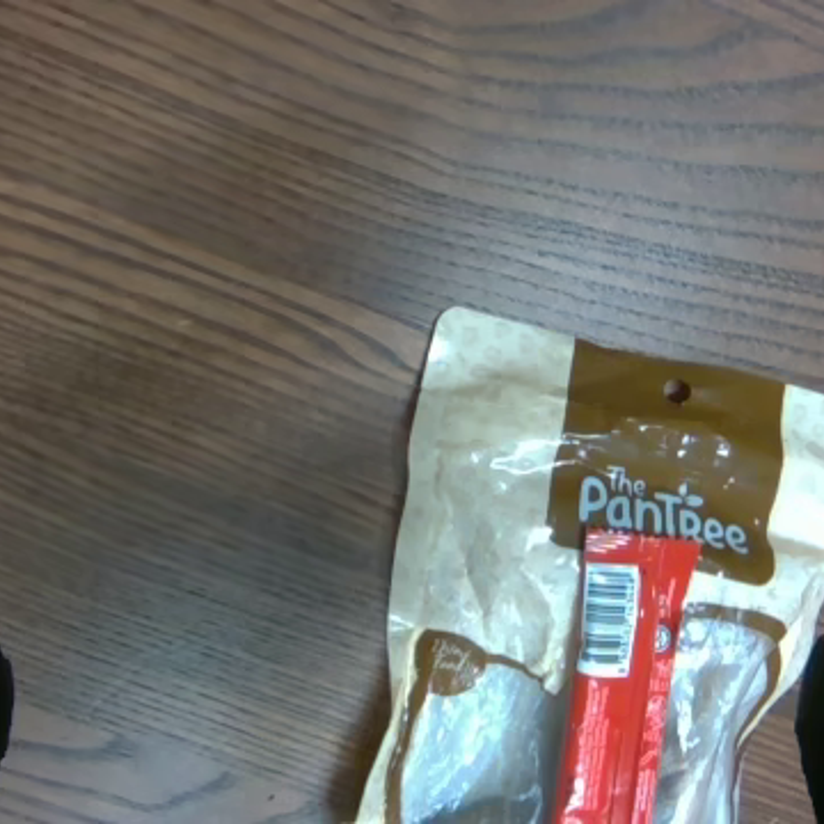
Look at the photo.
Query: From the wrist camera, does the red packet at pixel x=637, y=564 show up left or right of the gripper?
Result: Right
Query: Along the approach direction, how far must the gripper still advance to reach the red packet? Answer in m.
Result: 0.102 metres
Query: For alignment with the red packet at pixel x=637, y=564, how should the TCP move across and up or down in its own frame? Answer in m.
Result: Right by 0.071 metres, down by 0.060 metres
